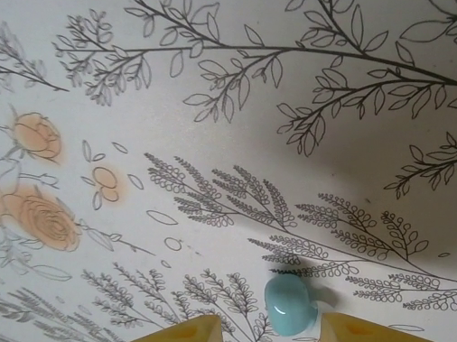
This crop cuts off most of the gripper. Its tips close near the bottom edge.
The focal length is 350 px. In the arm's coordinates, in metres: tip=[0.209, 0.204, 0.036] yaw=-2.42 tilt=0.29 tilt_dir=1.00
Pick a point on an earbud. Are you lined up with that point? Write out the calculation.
Earbud: at (290, 304)
Where the gripper would land: (290, 272)
Gap right in the picture ~ 0.001 m
Gap up in the picture ~ -0.008 m
Picture right, in the arm's axes = (cos(yaw), sin(yaw)) = (cos(-2.42), sin(-2.42)) = (-0.751, -0.661)
Picture up, in the arm's axes = (-sin(yaw), cos(yaw)) = (0.661, -0.751)
Move = gap right * picture right + gap up * picture up = 0.001 * (-0.751, -0.661) + (-0.008) * (0.661, -0.751) = (-0.006, 0.005) m
New position = tip + move = (0.209, 0.204) + (-0.006, 0.005) = (0.203, 0.209) m
Distance to move = sqrt((-0.006)**2 + 0.005**2) = 0.008 m
Lined up (within 0.02 m)? 0.008 < 0.02, so yes
